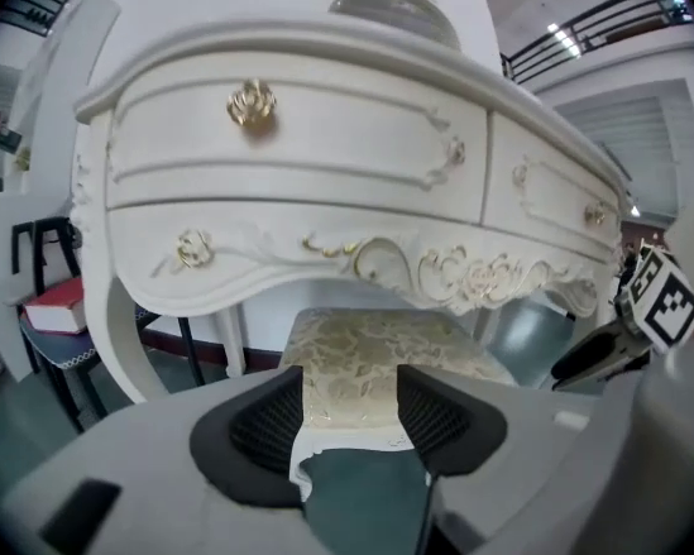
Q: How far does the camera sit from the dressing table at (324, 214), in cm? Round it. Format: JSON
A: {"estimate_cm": 14}
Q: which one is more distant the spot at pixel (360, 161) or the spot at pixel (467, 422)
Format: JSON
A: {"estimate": "spot at pixel (360, 161)"}
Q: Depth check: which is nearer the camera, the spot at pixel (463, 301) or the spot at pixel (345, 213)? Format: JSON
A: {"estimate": "spot at pixel (345, 213)"}
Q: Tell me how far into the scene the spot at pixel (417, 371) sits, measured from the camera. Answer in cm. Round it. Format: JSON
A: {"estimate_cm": 9}
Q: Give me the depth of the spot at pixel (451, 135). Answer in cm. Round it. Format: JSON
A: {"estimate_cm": 13}
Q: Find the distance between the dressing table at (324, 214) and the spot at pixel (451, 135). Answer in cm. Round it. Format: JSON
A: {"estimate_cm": 13}
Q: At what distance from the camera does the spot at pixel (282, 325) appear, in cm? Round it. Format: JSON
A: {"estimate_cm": 64}
